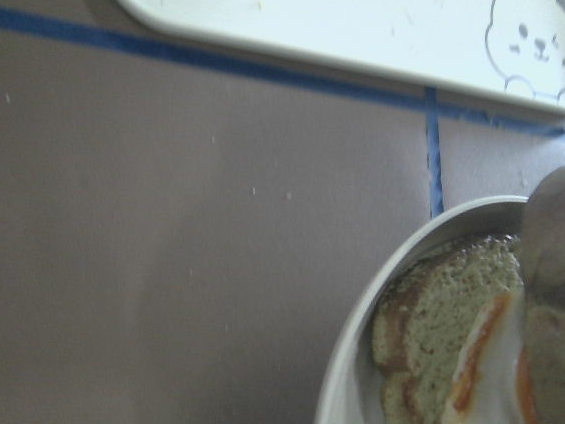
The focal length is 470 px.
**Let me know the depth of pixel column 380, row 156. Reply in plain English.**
The picture puts pixel column 380, row 156 at a depth of 27.9 cm.

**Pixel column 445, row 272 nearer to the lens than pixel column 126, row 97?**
yes

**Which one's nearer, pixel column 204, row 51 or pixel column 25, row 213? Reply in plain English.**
Between pixel column 25, row 213 and pixel column 204, row 51, the nearer to the camera turns out to be pixel column 25, row 213.

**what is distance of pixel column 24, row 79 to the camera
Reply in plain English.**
Along the camera's viewing axis, pixel column 24, row 79 is 20.4 cm out.

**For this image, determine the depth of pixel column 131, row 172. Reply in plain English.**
From the lens, pixel column 131, row 172 is about 21.7 cm away.

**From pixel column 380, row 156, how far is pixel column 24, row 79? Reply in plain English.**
Pixel column 380, row 156 and pixel column 24, row 79 are 18.9 cm apart.

